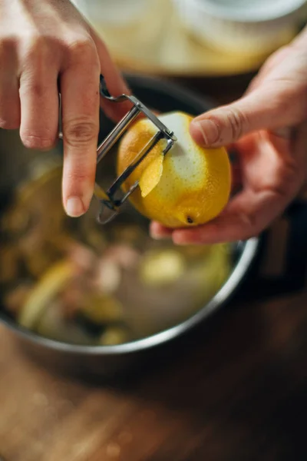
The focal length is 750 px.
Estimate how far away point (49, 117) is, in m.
0.37
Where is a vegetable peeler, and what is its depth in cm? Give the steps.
Pixel: (110, 140)
Edge pixels: (106, 223), (138, 100)
Size in the image = √((138 - 106)² + (223 - 100)²) = 127 px
True size ≈ 6.5 cm
Distance from the camera = focal length · true size / size in the image = 750 · 6.5 / 127 = 38.4 cm
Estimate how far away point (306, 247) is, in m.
0.45
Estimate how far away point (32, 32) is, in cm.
36.9
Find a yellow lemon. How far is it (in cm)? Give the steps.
Pixel: (176, 174)
Edge pixels: (128, 131), (217, 213)
Size in the image = √((217 - 128)² + (213 - 131)²) = 121 px
True size ≈ 6.3 cm
Distance from the camera = focal length · true size / size in the image = 750 · 6.3 / 121 = 39.0 cm
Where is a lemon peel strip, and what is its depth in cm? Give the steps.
Pixel: (151, 176)
Edge pixels: (142, 196), (162, 154)
Size in the image = √((162 - 142)² + (196 - 154)²) = 47 px
True size ≈ 2.4 cm
Distance from the camera = focal length · true size / size in the image = 750 · 2.4 / 47 = 38.3 cm
